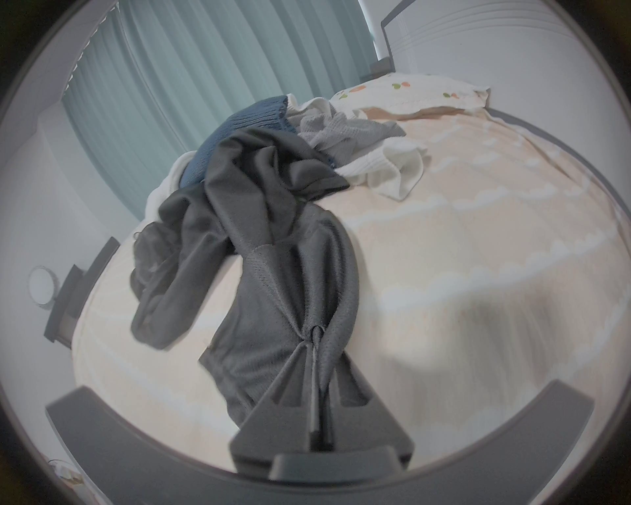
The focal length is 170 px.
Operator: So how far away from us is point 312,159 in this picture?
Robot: About 6.5 inches.
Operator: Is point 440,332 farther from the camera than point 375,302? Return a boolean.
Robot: false
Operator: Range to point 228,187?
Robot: About 5.1 inches.
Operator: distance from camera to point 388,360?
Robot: Approximately 2.9 inches.
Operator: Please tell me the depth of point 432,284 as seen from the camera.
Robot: 3.5 inches.
